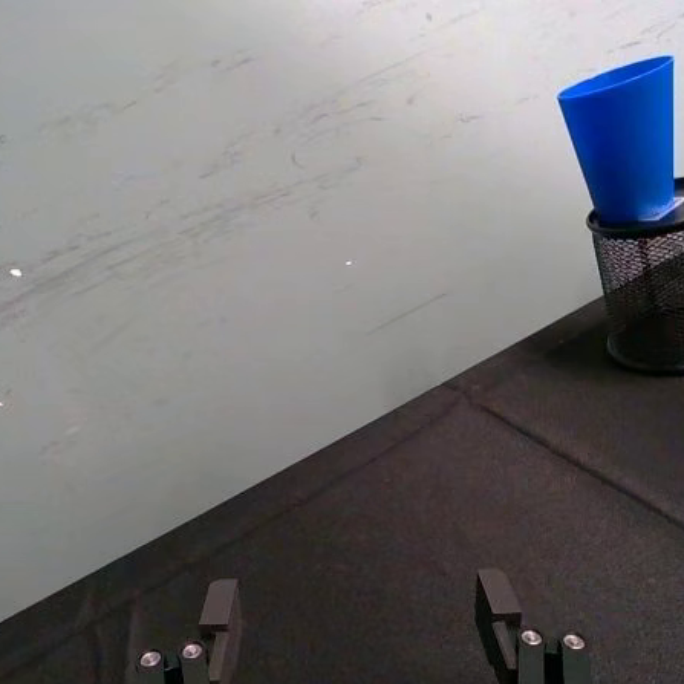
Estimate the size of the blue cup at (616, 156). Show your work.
Physical span ≈ 9.5 cm
Edges: (615, 70), (617, 223)
Span in pixels = sqrt((617 - 615)^2 + (223 - 70)^2) = 153 px
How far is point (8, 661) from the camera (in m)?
0.371
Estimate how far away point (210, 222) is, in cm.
63.7
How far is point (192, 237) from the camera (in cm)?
63.7
